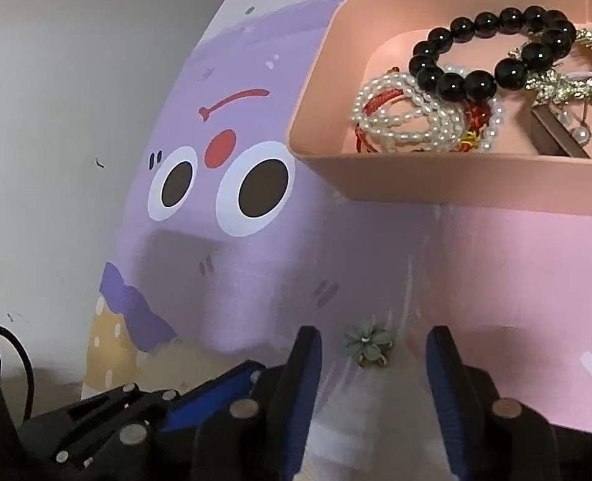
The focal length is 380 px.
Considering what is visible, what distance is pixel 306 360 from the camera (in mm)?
100

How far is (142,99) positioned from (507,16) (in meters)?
0.844

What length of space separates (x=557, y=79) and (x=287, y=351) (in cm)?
18.5

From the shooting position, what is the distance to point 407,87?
0.178m

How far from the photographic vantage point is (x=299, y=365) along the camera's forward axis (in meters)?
0.098

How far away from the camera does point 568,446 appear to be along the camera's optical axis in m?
0.058

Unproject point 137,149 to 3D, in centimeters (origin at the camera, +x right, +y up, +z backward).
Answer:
(-38.0, 20.9, -82.1)

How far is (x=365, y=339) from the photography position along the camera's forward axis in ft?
0.545

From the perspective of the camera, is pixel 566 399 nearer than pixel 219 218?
Yes

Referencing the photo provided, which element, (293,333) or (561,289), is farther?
(293,333)

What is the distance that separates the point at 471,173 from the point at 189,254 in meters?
0.194

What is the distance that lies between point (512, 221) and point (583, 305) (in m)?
0.049

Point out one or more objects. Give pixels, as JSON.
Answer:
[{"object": "white counter", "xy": [32, 72]}]

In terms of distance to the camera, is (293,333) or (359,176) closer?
(359,176)

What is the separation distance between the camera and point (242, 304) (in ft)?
0.708

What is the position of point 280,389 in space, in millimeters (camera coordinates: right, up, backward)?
(-5, -37, -89)

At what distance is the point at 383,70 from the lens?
0.210 metres

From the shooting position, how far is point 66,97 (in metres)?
0.659
